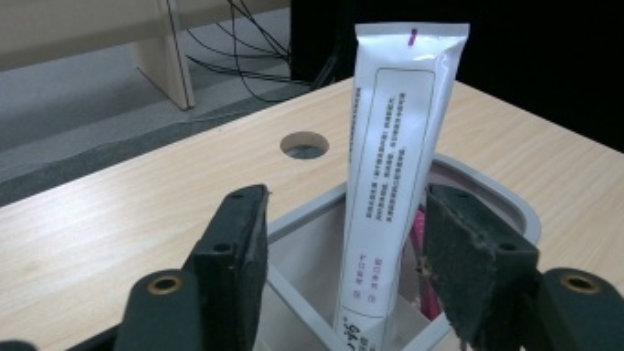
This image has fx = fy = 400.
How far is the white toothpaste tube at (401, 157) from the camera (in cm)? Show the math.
Physical span ≈ 12.8 cm
Edges: (389, 329), (412, 24)
Span in pixels = √((412 - 389)² + (329 - 24)²) = 306 px
Distance = focal length · physical span / span in pixels = 400 · 12.8 / 306 = 16.7 cm
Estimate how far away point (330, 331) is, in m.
0.13
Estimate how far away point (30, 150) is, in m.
1.38
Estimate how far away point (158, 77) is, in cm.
167.8
